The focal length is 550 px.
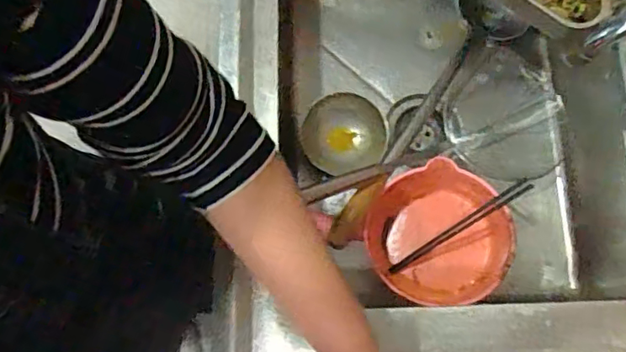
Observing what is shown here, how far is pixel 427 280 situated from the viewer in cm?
76.8

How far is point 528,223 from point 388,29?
0.357 m

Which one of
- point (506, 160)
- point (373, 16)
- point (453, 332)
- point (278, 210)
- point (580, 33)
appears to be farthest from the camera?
point (373, 16)

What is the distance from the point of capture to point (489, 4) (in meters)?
0.804

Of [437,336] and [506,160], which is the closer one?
[437,336]

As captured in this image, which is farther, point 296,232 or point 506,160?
point 506,160

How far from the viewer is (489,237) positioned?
2.444 ft

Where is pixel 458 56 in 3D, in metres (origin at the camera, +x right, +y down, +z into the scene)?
(0.225, -0.184, 0.826)

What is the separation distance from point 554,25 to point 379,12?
27.4 cm

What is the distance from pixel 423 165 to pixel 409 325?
20.6 centimetres

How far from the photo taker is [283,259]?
1.408ft

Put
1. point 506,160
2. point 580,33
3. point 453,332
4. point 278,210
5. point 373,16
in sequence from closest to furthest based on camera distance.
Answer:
point 278,210, point 453,332, point 580,33, point 506,160, point 373,16

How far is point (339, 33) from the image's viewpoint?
847 mm

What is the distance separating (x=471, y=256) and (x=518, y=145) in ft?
0.563

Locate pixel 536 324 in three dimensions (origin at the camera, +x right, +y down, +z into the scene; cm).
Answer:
(23.3, 15.4, 57.4)

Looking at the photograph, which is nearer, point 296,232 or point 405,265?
point 296,232

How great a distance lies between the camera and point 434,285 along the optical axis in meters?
0.766

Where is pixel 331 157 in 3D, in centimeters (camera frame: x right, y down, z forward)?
(2.7, -2.7, 81.0)

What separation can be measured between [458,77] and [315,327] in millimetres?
523

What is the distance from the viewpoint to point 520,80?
0.797m

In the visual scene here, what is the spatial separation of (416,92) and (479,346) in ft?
1.289

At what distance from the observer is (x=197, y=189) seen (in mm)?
413

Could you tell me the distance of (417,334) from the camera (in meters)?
0.581
